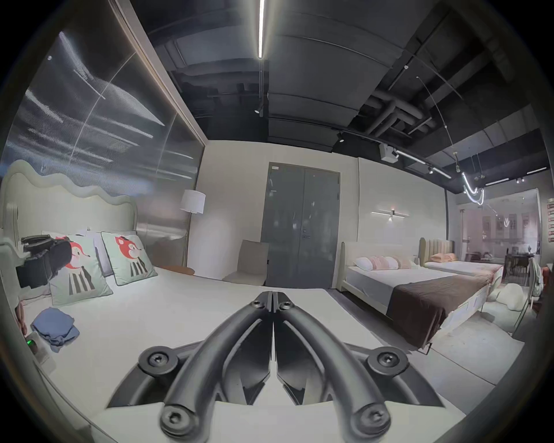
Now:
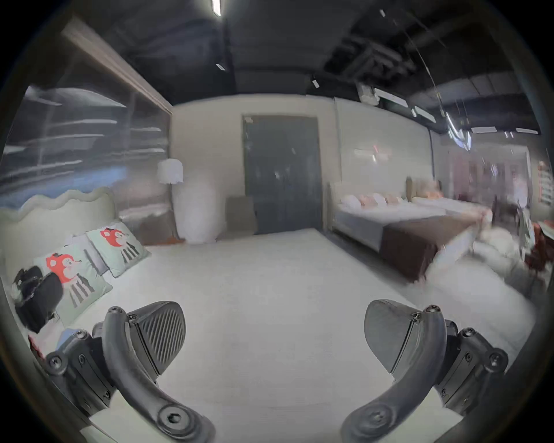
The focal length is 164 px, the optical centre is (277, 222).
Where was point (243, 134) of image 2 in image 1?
[268, 182]
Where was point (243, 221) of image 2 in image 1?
[253, 265]
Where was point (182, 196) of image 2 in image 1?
[199, 228]
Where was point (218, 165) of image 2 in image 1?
[240, 207]
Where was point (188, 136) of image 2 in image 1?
[217, 172]
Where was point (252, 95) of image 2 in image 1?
[282, 145]
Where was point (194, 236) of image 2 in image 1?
[203, 271]
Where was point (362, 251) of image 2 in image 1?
[368, 312]
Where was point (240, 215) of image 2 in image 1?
[252, 260]
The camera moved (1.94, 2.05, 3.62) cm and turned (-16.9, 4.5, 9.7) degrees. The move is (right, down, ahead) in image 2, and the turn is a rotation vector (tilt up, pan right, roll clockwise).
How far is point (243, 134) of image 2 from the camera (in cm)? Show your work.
In image 1: (268, 182)
Lens distortion: too large to triangulate
Depth by eye ≈ 256.2 cm
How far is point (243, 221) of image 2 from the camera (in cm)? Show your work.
In image 1: (253, 265)
Lens distortion: small
Corrected for the turn = (253, 265) rotated by (16.9, -4.5, -9.7) degrees = (244, 221)
Parallax in x = 244 - 243 = 1 px, too small to triangulate
Depth by eye ≈ 200.3 cm
